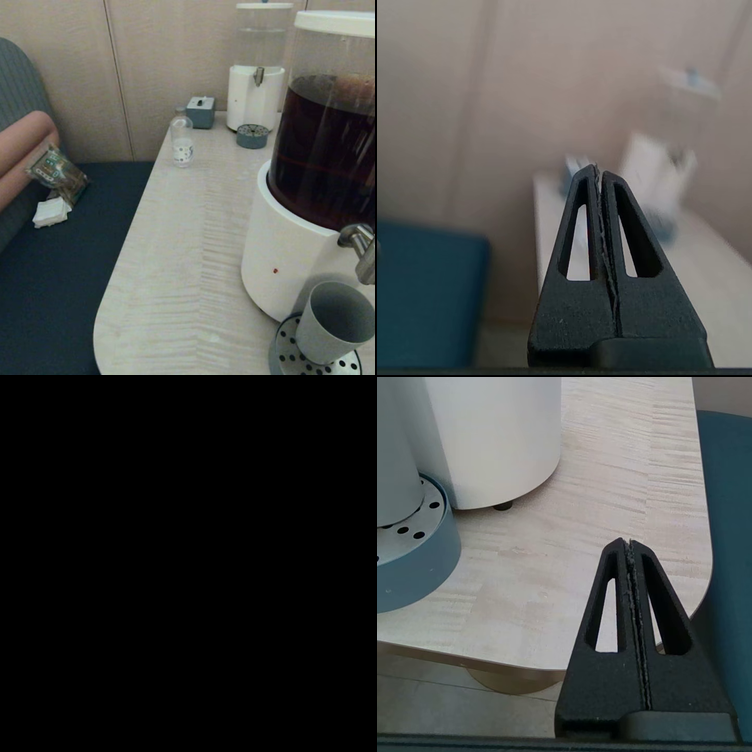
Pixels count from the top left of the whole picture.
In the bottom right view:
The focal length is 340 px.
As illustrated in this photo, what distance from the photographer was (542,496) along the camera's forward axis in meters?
0.358

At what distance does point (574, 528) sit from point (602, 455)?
133 mm

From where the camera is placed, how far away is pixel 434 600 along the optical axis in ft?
0.898

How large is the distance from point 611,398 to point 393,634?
44.0 centimetres

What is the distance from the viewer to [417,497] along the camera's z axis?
0.897 ft

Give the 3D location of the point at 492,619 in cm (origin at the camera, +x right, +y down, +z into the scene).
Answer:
(-5.5, 4.3, 26.3)

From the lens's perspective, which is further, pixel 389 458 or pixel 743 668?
pixel 743 668

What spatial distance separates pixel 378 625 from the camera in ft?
0.849

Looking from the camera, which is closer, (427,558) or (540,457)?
(427,558)

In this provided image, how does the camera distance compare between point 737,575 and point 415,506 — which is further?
point 737,575

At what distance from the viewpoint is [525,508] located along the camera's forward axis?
0.345 m

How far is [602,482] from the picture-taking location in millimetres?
373

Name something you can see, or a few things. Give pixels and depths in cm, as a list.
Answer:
- tray (380, 585): 24.3 cm

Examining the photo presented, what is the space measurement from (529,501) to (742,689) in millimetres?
380

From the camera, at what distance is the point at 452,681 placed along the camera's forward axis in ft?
3.325

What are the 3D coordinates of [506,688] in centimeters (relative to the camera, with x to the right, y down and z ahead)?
(-16.7, 36.3, 99.7)

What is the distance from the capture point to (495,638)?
252 mm

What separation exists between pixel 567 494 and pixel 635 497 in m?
0.073
